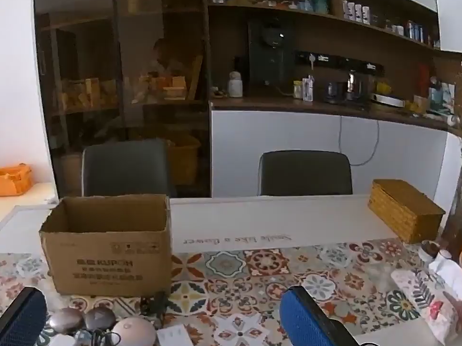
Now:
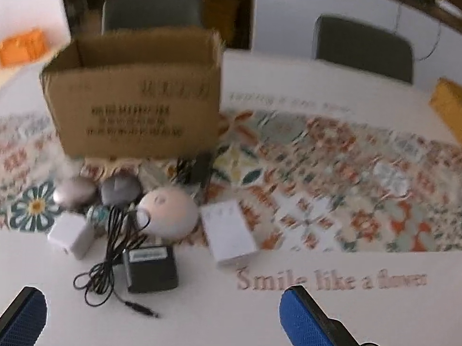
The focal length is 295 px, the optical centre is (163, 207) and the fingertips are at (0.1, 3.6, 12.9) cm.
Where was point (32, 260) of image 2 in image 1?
out of view
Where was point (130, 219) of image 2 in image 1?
[106, 339]
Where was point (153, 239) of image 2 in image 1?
out of view
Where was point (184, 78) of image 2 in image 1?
[142, 240]
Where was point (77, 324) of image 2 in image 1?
out of view
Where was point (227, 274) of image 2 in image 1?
out of view
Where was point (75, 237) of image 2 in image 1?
out of view
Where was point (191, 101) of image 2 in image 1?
[148, 256]
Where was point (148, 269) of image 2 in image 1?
out of view
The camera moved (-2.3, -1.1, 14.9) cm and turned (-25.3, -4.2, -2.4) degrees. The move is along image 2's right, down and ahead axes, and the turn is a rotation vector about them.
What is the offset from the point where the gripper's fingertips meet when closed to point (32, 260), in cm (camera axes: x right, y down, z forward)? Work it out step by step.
Same point in image 1: out of view, so can't triangulate
Estimated depth ≈ 33.7 cm
Right of the camera ≈ -16.3 cm
Down from the camera ≈ 6.7 cm
Offset = (right, down, depth) - fingertips = (-16.3, 6.7, 33.7) - (0.1, 3.6, 12.9) = (-16.4, 3.1, 20.8) cm
Between the fingers? no
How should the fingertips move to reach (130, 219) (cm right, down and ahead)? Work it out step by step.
Same point in image 1: (106, 339)
Lens distortion: too large to triangulate
Estimated depth ≈ 34.1 cm
Right of the camera = (x - centre x) · depth / focal length = (130 - 163) · 34.1 / 295 = -3.8 cm
Down from the camera = (y - centre y) · depth / focal length = (219 - 207) · 34.1 / 295 = 1.4 cm
Offset = (right, down, depth) - fingertips = (-3.8, 1.4, 34.1) - (0.1, 3.6, 12.9) = (-3.9, -2.2, 21.2) cm
Between the fingers? no
